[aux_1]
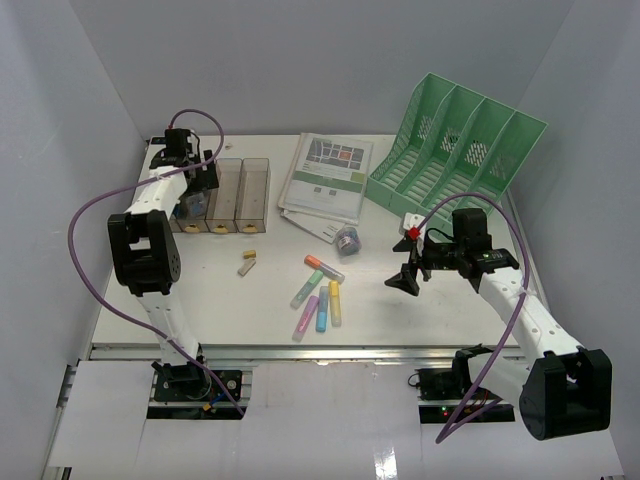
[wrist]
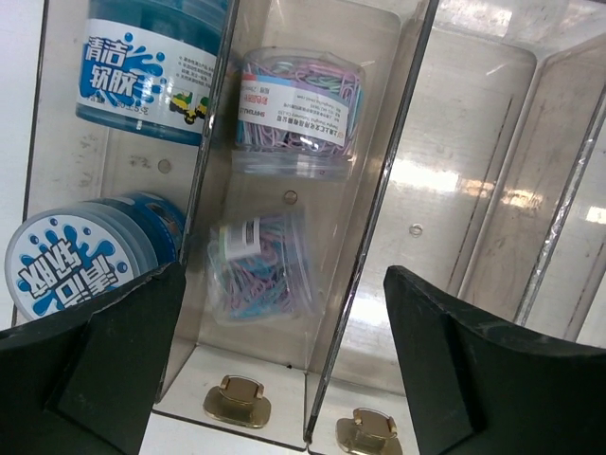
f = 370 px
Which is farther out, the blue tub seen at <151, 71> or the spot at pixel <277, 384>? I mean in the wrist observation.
the spot at pixel <277, 384>
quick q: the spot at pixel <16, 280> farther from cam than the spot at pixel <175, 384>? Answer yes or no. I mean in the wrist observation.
no
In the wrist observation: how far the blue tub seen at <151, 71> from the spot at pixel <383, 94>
about 12.4 centimetres
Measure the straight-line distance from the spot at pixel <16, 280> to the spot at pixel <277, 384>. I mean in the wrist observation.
about 14.8 centimetres
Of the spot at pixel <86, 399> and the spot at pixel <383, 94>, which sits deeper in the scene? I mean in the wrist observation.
the spot at pixel <383, 94>
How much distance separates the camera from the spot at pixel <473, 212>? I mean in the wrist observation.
about 21.9 centimetres
